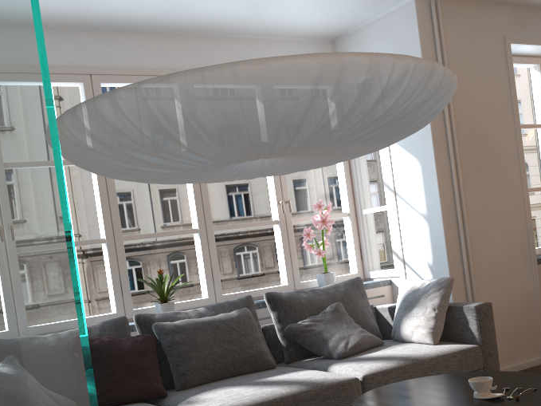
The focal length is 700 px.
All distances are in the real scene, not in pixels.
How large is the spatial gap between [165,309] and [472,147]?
2.54 meters

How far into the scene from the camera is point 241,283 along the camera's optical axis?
5373 centimetres

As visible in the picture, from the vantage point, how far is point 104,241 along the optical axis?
4.70 metres

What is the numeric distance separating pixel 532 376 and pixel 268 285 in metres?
51.1

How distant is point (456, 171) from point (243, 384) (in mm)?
2371

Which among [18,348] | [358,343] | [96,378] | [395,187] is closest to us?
[18,348]

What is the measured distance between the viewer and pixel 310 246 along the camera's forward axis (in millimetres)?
5438

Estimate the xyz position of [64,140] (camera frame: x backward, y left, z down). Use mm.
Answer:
(-2292, 658, -196)

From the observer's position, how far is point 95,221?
54.3 meters

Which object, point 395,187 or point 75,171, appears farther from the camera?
point 75,171

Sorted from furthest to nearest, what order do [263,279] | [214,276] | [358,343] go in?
[263,279]
[214,276]
[358,343]

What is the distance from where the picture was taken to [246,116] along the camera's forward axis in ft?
6.66

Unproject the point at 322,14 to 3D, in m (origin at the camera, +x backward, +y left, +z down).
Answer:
(-5.26, -0.37, -1.34)

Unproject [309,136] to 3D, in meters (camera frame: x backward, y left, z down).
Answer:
(-2.21, -0.12, -0.20)

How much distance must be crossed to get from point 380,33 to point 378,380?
2.79 metres

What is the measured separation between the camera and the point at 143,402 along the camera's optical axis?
377cm

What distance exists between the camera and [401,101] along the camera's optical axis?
2197 mm

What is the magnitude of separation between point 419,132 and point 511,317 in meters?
1.56

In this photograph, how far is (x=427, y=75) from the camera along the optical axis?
2.18 metres

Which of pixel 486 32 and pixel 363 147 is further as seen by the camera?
pixel 486 32

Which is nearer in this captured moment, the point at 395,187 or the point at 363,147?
the point at 363,147

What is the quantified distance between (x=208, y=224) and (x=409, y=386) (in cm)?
244

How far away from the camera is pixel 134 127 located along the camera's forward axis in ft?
6.85
